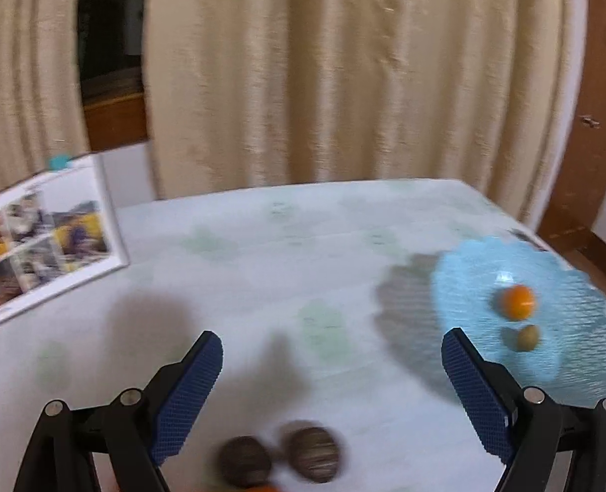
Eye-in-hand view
Query: the depth at pixel (282, 391)?
Result: It's about 215 millimeters away.
Query: Check whether the distance from the camera to pixel (503, 122) is below 400 millimeters. (Y/N)
Result: N.
Query: Quick one: depth of pixel (339, 292)?
Result: That's 304 millimeters.
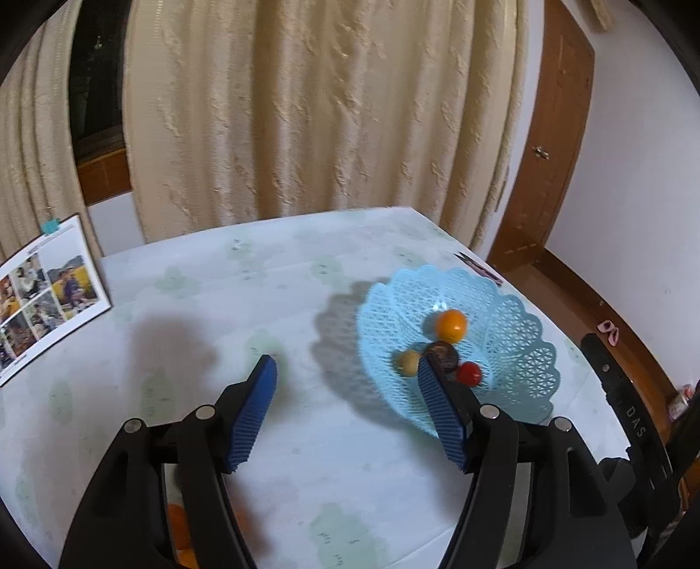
Query: the depth at pixel (521, 389)?
Result: It's about 219 millimeters away.
Query: Check whether the distance from the camera to pixel (383, 475) is below 82 millimeters. (Y/N)
Result: N.
Query: Quick one: depth of pixel (358, 299)?
Result: That's 331 millimeters.
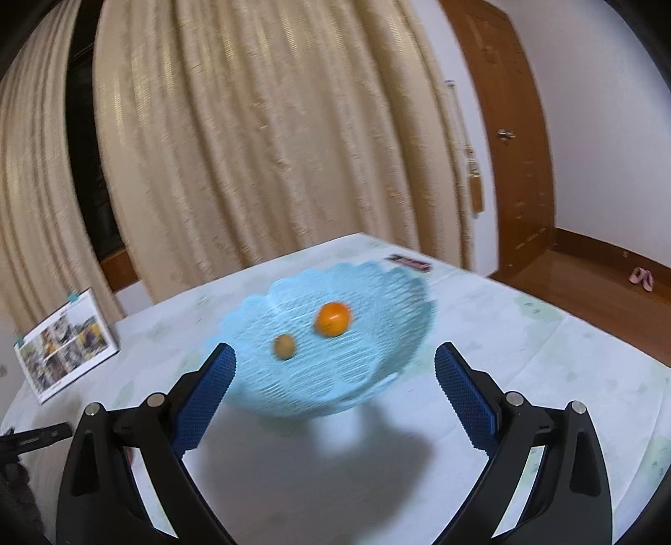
Query: the depth at pixel (415, 106)?
Result: It's about 706 millimeters away.
Query: Check whether the distance from the camera to pixel (493, 324) is below 470 millimeters. (Y/N)
Result: Y.
Query: Quick one: depth of pixel (276, 109)?
Result: That's 577 millimeters.
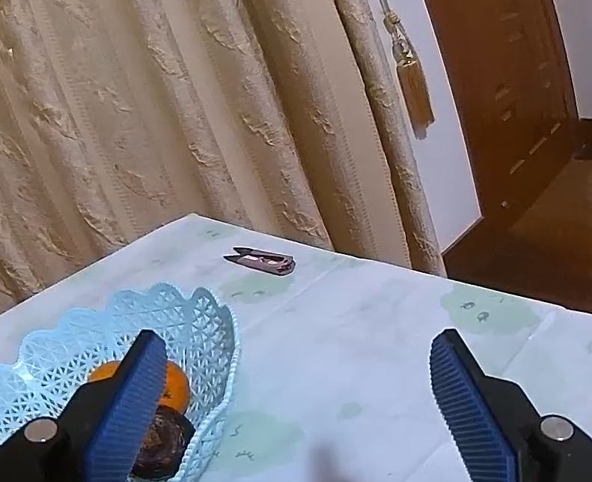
Query: the depth at pixel (503, 72)?
Result: It's about 1486 millimeters away.
Query: Check whether the distance from the camera to pixel (555, 39) is below 1000 millimeters. (Y/N)
Result: N.
Query: Quick one: depth of pixel (159, 109)?
Result: That's 778 millimeters.
